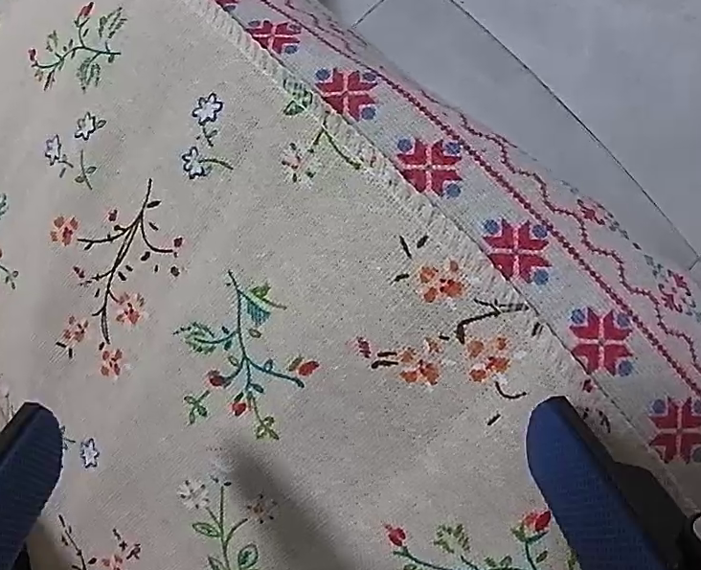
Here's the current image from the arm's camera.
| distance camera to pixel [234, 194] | 15 cm |
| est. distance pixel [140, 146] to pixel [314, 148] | 6 cm |
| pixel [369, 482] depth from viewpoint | 14 cm |
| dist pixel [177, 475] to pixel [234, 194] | 8 cm |
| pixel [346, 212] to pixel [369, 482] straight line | 7 cm |
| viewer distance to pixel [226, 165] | 15 cm |
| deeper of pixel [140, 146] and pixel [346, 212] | pixel [140, 146] |
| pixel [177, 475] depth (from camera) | 16 cm |
